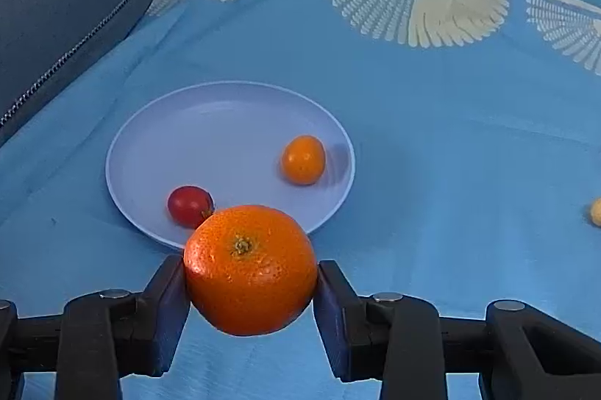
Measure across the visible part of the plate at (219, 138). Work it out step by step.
True size: about 19.3 cm
Opposite edges: (106, 176), (352, 147)
Apparent size = sqrt((352 - 106)^2 + (176 - 147)^2) = 248 px
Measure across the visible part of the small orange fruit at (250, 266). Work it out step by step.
True size: about 3.2 cm
Opposite edges: (244, 206), (257, 335)
Apparent size = sqrt((257 - 244)^2 + (335 - 206)^2) = 130 px
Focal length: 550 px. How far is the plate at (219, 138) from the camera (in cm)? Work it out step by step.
Depth = focal length * true size / apparent size = 550 * 19.3 / 248 = 42.8 cm
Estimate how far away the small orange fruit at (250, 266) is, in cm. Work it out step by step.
Depth = focal length * true size / apparent size = 550 * 3.2 / 130 = 13.5 cm
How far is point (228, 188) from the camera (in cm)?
42.4
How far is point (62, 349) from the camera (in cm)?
7.6
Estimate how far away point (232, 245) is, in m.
0.13
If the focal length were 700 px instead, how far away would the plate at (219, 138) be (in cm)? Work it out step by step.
Depth = focal length * true size / apparent size = 700 * 19.3 / 248 = 54.5 cm
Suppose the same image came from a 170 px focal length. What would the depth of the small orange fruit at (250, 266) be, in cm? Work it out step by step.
Depth = focal length * true size / apparent size = 170 * 3.2 / 130 = 4.2 cm
